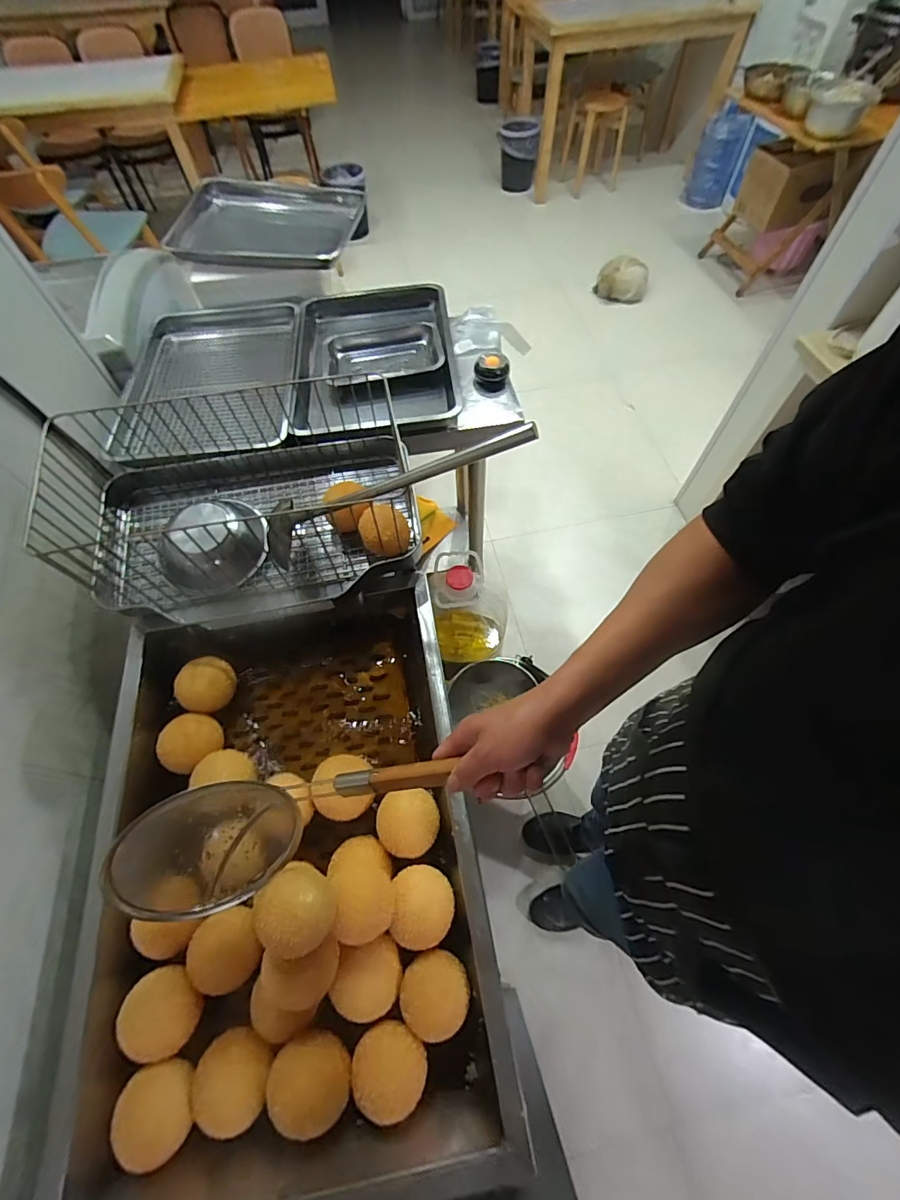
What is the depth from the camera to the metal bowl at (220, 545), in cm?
72.9
